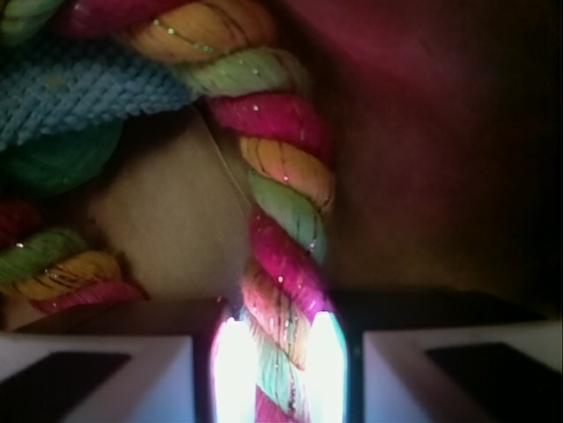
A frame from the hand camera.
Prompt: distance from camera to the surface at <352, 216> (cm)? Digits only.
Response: 7.1

